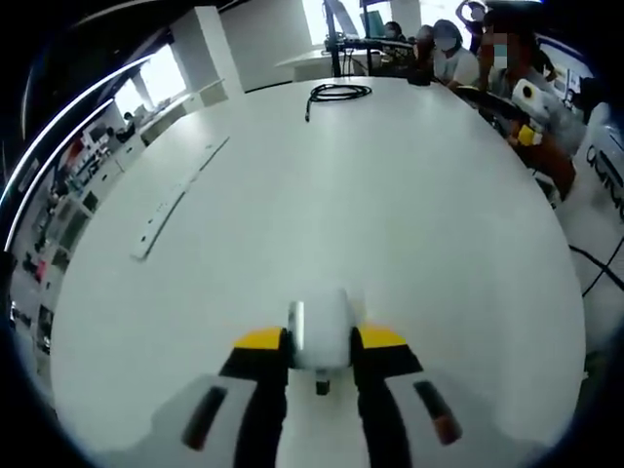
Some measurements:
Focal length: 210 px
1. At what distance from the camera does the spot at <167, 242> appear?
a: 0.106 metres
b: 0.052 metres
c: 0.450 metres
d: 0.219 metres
d
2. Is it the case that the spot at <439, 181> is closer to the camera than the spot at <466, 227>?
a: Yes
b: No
b
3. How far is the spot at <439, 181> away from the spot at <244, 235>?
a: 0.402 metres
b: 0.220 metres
b
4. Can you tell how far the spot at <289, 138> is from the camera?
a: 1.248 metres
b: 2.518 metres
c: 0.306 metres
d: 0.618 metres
c
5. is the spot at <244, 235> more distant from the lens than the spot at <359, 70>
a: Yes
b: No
b
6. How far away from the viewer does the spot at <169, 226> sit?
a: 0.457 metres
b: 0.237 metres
b
